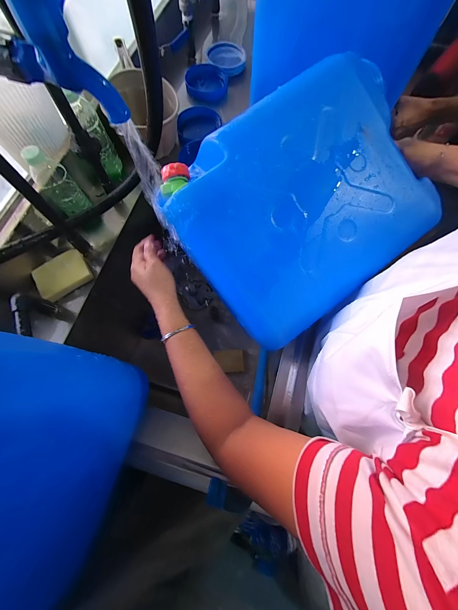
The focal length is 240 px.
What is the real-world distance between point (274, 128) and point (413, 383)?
0.352 m

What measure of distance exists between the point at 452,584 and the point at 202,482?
0.373m

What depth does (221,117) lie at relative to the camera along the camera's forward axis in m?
0.634

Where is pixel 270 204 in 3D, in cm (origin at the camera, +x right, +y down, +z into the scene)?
(5.9, -14.0, 32.9)

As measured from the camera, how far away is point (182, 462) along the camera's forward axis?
16.56 inches

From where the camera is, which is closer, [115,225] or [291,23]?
[291,23]

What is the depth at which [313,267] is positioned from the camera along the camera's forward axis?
0.341 meters

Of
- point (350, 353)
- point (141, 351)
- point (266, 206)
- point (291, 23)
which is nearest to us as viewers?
point (350, 353)

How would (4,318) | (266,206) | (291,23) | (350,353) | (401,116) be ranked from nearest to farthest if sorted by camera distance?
1. (350,353)
2. (266,206)
3. (291,23)
4. (4,318)
5. (401,116)

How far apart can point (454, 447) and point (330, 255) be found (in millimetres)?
260

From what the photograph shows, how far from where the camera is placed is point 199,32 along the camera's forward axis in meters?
0.889

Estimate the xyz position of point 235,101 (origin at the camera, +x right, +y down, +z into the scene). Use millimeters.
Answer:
(21, -622, 716)

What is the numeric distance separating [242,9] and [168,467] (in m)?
1.529

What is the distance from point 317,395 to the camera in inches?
11.49

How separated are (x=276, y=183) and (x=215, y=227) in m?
0.107

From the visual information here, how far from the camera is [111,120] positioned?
0.209m

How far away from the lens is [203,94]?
66.6 centimetres

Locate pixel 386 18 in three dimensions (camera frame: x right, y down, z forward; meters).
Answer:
(0.260, -0.472, 0.387)

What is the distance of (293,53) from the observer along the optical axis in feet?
1.495

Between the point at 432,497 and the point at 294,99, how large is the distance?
0.458 metres

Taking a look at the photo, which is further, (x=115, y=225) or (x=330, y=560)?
(x=115, y=225)

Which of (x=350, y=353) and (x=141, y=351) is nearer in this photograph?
(x=350, y=353)

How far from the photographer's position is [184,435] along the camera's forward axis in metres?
0.468
